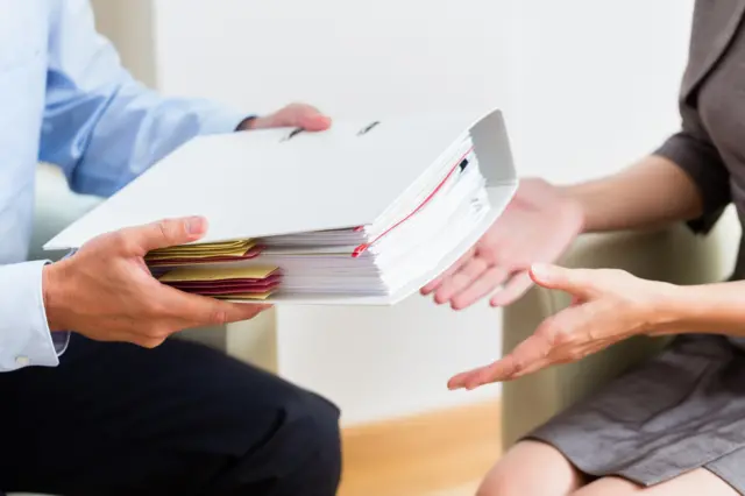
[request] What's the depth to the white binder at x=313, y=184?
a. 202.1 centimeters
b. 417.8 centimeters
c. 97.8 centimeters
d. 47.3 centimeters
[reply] c
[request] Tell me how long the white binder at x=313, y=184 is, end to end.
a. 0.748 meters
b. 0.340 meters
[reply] b
